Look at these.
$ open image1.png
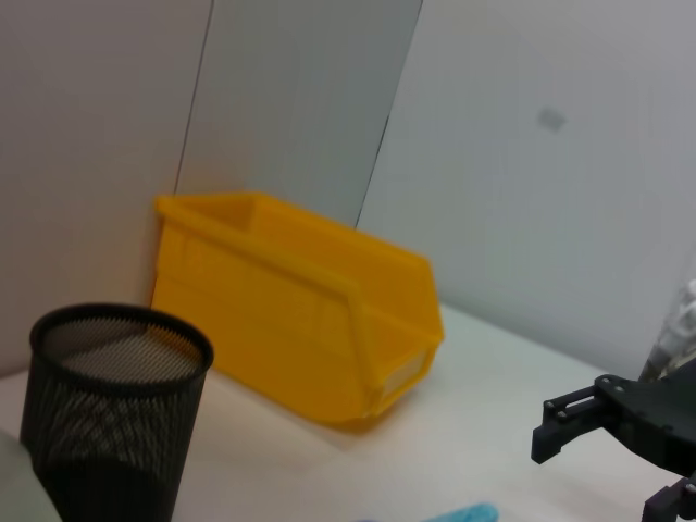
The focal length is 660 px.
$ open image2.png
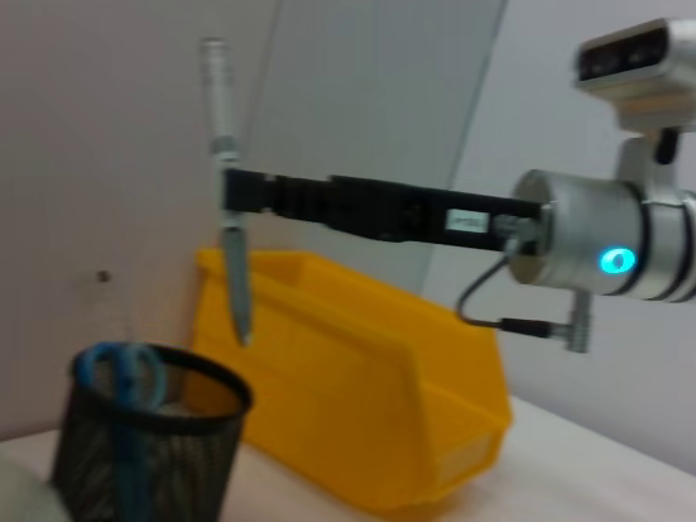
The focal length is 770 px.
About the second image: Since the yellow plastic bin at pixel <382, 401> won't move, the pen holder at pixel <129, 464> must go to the right in the image to meet it.
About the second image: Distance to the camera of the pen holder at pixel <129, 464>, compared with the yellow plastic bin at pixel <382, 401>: closer.
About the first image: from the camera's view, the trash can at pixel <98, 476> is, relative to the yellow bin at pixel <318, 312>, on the left.
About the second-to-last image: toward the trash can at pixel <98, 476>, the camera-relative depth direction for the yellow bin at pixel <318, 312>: closer
